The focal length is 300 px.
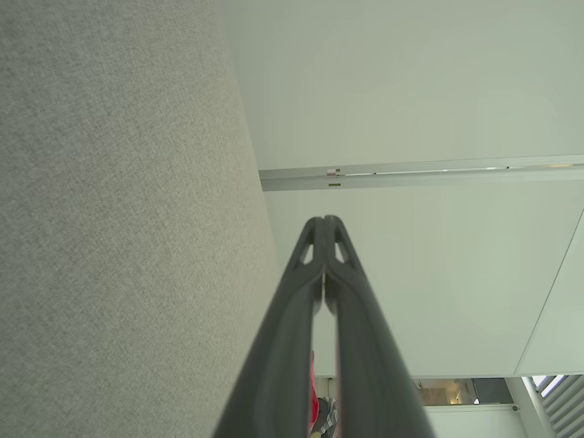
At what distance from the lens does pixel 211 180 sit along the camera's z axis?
30.9cm

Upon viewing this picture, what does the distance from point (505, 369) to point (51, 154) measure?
1.59 meters

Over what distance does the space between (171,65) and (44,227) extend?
0.16m

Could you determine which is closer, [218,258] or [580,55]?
[218,258]

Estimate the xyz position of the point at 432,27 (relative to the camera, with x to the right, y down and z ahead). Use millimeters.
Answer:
(302, -413, 590)

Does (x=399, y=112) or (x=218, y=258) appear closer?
(x=218, y=258)

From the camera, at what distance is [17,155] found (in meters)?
0.14

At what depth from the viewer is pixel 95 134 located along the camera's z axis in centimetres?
17.7

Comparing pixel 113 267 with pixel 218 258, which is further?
pixel 218 258

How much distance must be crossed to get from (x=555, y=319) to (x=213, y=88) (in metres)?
1.31

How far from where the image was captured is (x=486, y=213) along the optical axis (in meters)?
0.81

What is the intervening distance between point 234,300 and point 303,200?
0.55 metres

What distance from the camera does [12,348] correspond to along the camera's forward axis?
5.61 inches

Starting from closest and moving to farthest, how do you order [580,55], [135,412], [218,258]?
[135,412] < [218,258] < [580,55]

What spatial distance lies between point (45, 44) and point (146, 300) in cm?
16.6

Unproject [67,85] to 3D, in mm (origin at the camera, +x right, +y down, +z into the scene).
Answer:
(-119, -71, 159)

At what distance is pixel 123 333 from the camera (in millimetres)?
204

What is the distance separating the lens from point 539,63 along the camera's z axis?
0.59 meters

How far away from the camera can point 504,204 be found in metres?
0.78

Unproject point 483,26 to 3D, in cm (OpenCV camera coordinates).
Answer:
(40.8, -41.1, 57.3)

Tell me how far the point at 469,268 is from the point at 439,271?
9.4 cm

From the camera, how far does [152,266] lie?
0.742 feet

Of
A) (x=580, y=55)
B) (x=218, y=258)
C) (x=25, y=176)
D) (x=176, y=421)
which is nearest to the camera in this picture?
(x=25, y=176)
